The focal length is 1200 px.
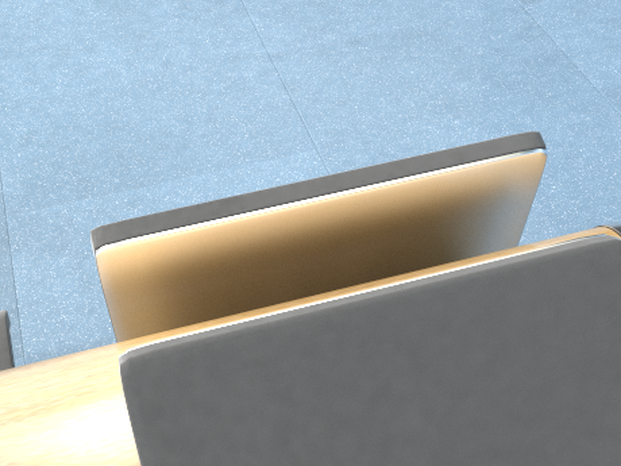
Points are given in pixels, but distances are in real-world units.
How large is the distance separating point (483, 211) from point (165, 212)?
366mm

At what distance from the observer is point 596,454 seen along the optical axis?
117cm

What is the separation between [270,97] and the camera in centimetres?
310

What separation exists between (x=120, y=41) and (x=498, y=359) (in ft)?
8.09

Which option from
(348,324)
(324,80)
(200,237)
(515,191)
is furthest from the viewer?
(324,80)

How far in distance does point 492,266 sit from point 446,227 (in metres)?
0.25

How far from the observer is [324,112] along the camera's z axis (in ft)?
9.91

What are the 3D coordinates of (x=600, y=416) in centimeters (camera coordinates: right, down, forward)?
(29, 18, 117)

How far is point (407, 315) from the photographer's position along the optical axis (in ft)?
3.60

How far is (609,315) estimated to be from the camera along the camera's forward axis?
1.14 meters

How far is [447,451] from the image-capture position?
114cm

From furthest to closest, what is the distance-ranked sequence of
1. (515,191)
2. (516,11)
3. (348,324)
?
1. (516,11)
2. (515,191)
3. (348,324)

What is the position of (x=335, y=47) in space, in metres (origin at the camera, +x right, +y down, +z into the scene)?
(0.07, -0.50, 3.28)

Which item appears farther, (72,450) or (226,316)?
(226,316)

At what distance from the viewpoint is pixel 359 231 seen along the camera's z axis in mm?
1310

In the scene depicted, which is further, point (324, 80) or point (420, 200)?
point (324, 80)

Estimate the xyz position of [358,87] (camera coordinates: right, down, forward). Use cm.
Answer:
(13, -38, 311)

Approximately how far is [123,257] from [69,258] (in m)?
1.46

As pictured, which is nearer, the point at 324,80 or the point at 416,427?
the point at 416,427

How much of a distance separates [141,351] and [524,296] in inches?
14.1

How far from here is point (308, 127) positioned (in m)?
2.97

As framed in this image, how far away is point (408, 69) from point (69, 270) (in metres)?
1.08

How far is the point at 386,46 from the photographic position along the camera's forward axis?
326 centimetres
